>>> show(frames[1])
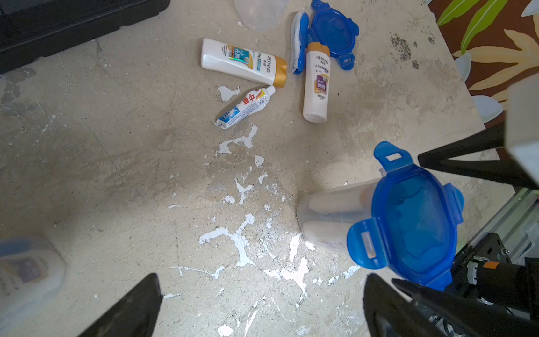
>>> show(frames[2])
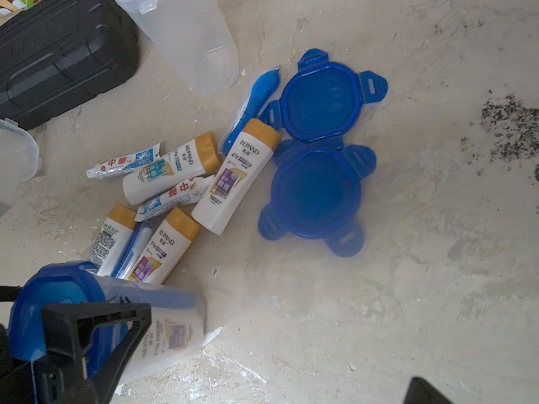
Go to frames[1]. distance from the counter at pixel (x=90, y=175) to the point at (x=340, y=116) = 34.6cm
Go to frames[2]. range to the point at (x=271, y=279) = 30.4cm
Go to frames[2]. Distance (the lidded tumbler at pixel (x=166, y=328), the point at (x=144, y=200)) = 16.4cm
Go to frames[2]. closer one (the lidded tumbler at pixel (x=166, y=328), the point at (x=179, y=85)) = The lidded tumbler at pixel (x=166, y=328)
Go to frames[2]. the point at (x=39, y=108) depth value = 42.6cm
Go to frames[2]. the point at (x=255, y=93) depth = 35.1cm
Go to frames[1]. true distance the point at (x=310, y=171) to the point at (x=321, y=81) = 12.7cm
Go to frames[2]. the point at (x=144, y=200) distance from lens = 35.7cm
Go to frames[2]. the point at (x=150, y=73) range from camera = 42.8cm
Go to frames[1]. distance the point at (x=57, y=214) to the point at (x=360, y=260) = 28.2cm
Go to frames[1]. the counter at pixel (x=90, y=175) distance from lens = 22.1cm
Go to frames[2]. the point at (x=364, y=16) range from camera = 35.8cm
